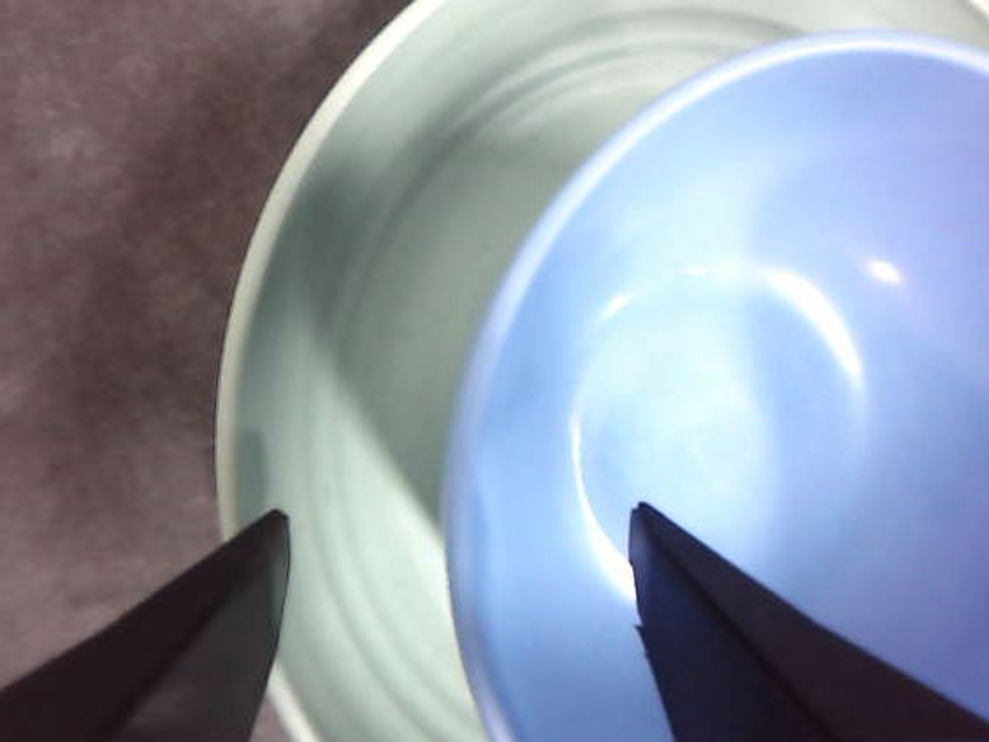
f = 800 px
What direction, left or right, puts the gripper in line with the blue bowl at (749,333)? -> The answer is right.
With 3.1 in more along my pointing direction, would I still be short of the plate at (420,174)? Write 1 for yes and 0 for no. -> 0
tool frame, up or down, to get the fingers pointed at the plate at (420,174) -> Shift up.
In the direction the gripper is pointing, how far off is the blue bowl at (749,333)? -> About 5 cm.
